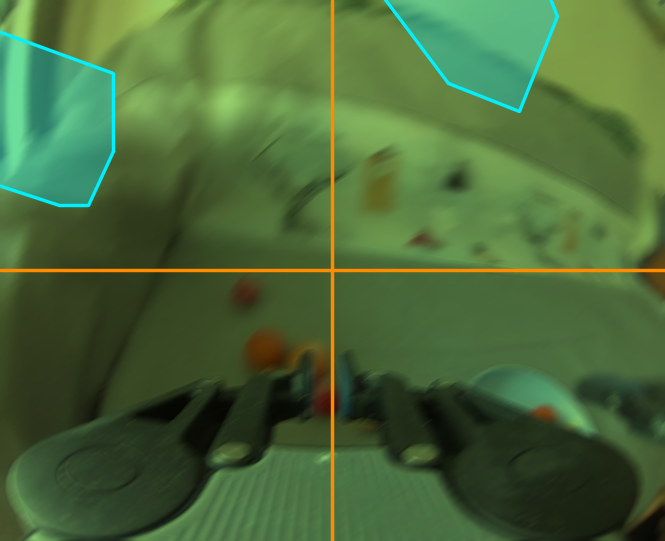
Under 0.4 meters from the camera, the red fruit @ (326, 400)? Yes.
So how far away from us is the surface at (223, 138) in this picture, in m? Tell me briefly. Close to 0.498 meters.
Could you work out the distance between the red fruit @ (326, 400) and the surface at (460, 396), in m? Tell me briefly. I get 0.197 meters.
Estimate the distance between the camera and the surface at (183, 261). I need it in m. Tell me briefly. 0.393 meters, roughly.
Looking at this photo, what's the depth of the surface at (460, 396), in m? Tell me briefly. That's 0.086 meters.
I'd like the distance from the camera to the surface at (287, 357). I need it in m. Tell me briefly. About 0.293 meters.
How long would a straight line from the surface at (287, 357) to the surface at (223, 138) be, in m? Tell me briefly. Just about 0.399 meters.
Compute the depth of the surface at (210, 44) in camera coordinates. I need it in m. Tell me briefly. Depth: 0.434 meters.
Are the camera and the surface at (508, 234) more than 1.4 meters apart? No.
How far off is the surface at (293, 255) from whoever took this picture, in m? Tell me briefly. That's 0.480 meters.
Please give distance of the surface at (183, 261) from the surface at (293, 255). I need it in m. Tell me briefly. Looks like 0.163 meters.
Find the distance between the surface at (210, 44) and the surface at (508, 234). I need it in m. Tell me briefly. It comes to 0.749 meters.
